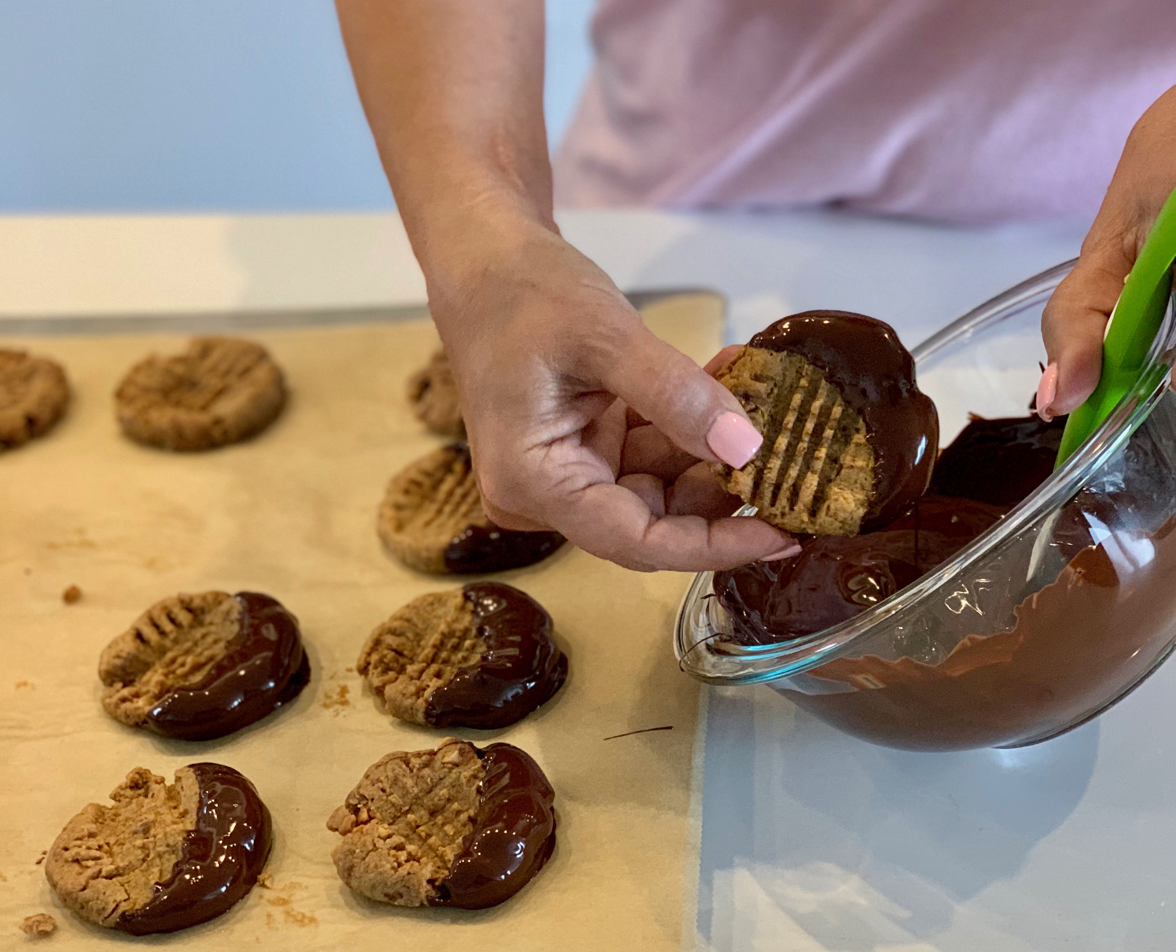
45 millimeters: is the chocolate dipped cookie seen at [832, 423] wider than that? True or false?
true
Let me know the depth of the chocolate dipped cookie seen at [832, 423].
about 503 millimeters
